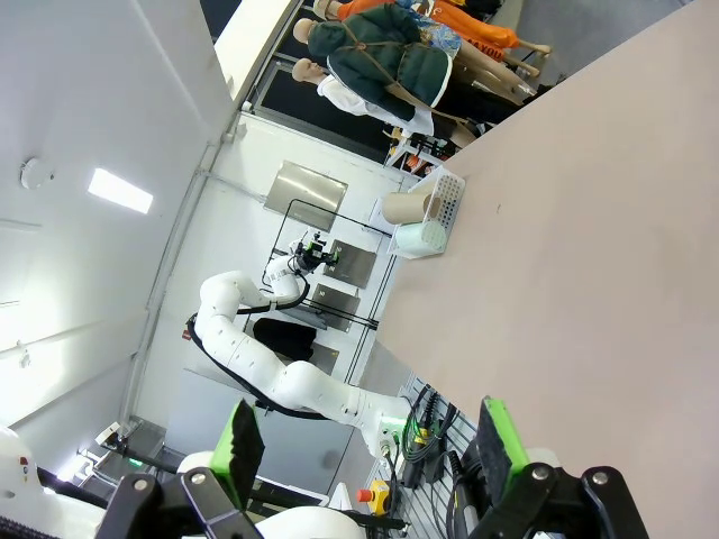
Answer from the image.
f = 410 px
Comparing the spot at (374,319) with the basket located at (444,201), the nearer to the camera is the basket located at (444,201).
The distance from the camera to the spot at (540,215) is 57 centimeters.
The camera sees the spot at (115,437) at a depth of 65 centimeters.
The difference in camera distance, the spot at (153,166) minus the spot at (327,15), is 81 centimeters.
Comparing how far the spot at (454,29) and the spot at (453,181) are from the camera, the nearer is the spot at (453,181).
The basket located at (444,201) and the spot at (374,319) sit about 362 centimeters from each other.
